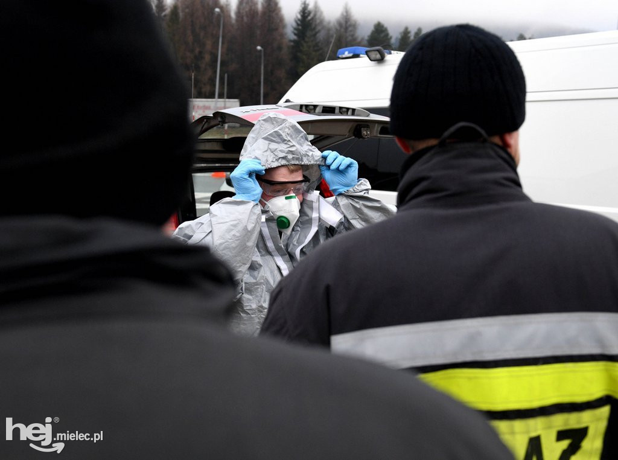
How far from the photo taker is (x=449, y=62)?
143 cm

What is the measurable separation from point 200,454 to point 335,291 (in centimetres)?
82

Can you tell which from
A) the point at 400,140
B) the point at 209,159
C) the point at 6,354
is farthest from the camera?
the point at 209,159

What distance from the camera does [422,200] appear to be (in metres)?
1.45

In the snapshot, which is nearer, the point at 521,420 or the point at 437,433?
the point at 437,433

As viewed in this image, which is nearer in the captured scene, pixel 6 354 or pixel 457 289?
pixel 6 354

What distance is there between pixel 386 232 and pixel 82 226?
0.89m

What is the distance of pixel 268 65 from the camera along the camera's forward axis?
69.4 metres

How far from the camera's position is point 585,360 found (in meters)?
1.35

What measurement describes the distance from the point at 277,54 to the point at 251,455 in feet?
245

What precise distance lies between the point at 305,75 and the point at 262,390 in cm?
651

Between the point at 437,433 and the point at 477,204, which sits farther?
the point at 477,204

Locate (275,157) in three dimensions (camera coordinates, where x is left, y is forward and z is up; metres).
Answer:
(0.17, 3.36, 0.37)

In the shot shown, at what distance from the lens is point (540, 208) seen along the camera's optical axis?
142cm

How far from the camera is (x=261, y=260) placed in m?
3.13

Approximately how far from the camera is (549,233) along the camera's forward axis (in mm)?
1372

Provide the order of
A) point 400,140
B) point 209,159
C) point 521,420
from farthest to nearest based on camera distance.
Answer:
point 209,159, point 400,140, point 521,420

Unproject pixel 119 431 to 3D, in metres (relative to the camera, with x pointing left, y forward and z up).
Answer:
(0.16, 0.56, -0.17)

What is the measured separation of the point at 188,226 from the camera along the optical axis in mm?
3100

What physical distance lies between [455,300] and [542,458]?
14.4 inches

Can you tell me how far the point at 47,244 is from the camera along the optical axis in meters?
0.57

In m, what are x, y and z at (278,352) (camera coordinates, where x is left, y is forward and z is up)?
(0.03, 0.63, -0.12)

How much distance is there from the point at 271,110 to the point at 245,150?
23.7 inches
